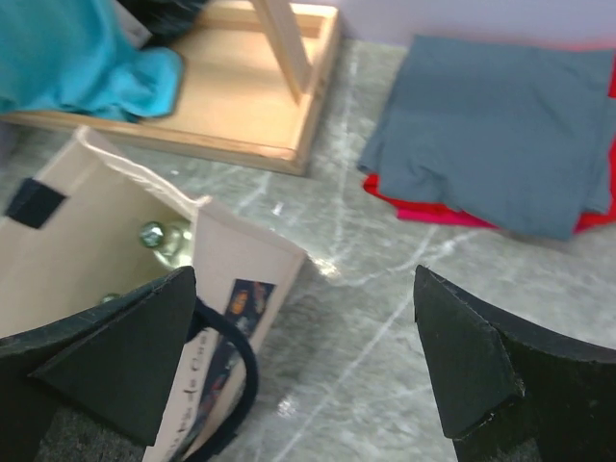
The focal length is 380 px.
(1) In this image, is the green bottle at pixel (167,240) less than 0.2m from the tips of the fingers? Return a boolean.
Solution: false
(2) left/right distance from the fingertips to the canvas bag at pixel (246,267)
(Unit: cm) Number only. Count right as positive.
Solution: -6.2
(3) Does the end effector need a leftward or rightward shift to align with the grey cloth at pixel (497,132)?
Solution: right
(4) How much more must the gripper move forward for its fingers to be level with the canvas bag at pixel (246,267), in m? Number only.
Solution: 0.125
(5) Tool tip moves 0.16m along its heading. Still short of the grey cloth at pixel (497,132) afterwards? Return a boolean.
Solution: true
